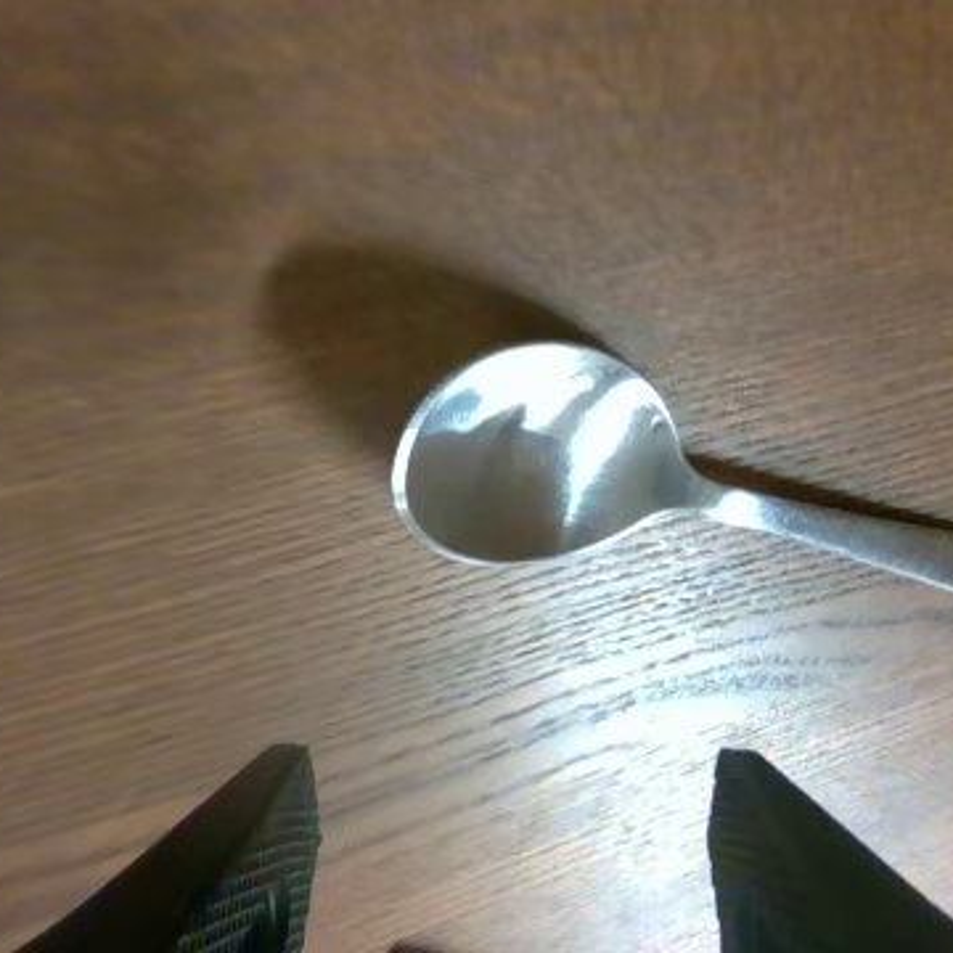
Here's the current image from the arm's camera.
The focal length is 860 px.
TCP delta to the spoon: Right by 7 mm, up by 9 mm and forward by 68 mm.
